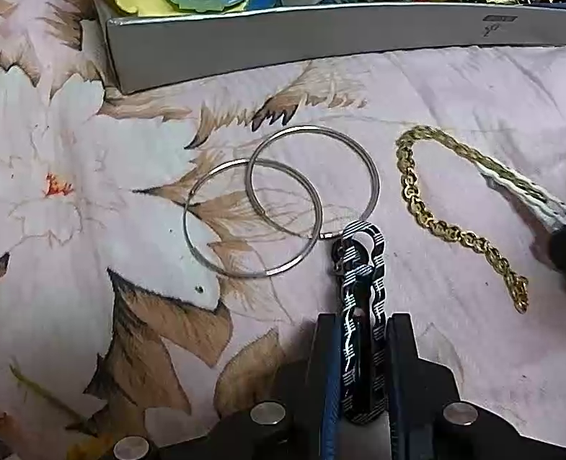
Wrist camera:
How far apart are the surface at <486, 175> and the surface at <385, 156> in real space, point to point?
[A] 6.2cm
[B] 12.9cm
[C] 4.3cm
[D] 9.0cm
C
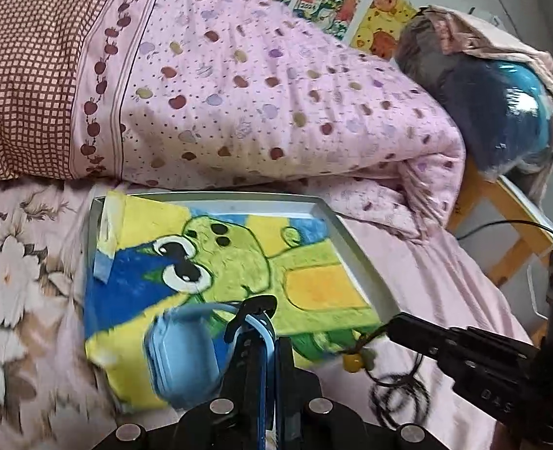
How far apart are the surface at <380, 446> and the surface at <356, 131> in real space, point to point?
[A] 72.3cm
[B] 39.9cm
B
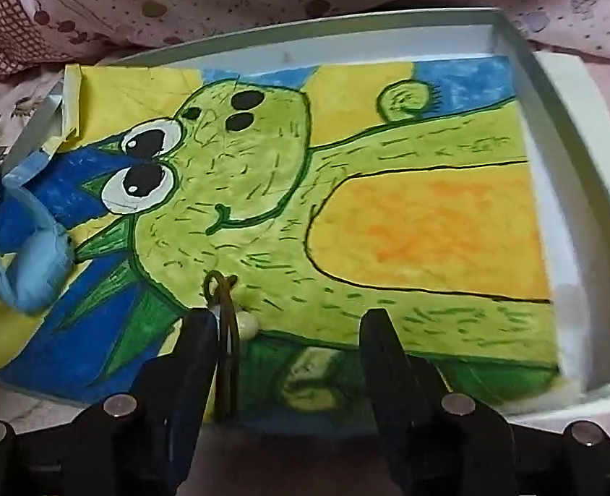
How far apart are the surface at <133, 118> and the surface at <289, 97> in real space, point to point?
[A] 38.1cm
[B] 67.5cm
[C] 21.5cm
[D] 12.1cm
D
